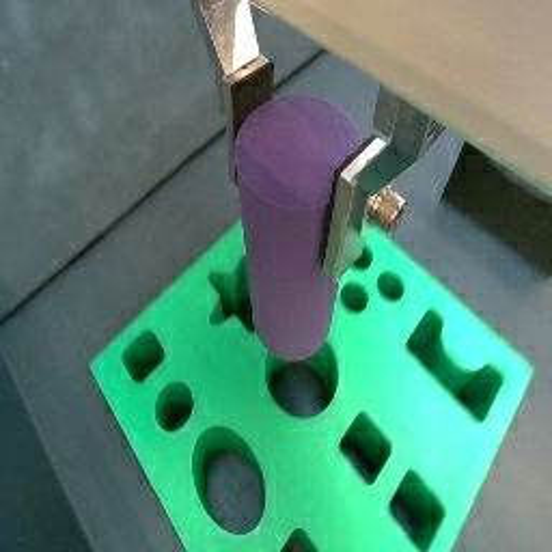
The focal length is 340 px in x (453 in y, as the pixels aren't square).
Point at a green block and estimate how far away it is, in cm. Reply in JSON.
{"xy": [423, 397], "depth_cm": 23.2}
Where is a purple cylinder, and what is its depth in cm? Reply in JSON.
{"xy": [290, 149], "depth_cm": 12.5}
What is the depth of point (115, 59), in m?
0.350
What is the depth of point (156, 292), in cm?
32.9
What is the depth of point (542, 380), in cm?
28.8
